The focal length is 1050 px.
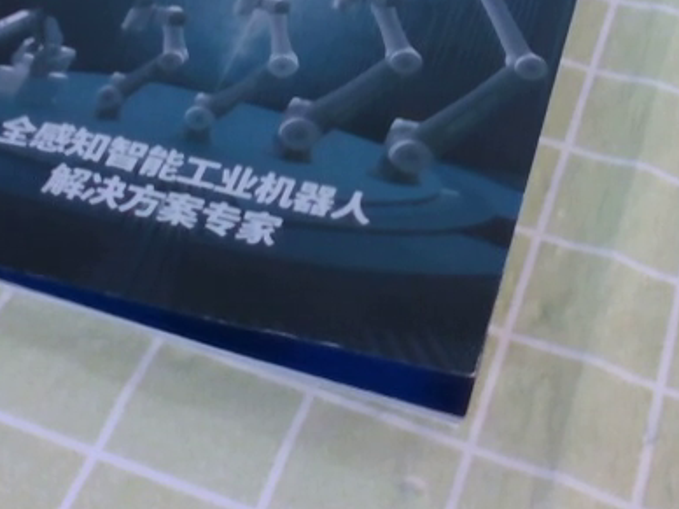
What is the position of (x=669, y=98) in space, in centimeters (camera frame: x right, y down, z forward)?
(12.1, -5.7, 38.5)

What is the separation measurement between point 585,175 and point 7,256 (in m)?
0.191

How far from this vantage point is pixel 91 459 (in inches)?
11.60

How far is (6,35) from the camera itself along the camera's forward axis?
0.359m

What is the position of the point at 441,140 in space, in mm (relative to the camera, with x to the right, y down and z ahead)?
(33, -37, 340)

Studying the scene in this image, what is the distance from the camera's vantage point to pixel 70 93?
34.5cm

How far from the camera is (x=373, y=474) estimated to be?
0.297 meters

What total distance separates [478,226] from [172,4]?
5.42 inches

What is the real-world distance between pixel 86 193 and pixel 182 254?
0.124ft

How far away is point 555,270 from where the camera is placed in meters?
0.339

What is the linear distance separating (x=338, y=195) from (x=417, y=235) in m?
0.028

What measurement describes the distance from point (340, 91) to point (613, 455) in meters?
0.145

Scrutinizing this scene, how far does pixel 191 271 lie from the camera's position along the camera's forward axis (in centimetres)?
30.9

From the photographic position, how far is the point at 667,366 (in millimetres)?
322

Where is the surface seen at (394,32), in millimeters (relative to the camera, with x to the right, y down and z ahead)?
(19, -78, 367)

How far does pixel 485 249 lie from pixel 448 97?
62 millimetres

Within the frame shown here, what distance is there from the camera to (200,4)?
0.370 meters

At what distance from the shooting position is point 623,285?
0.337m
